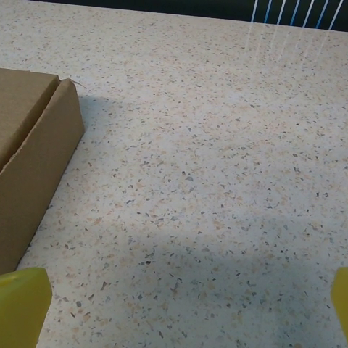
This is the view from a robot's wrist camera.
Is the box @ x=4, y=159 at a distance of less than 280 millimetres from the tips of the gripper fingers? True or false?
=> True.
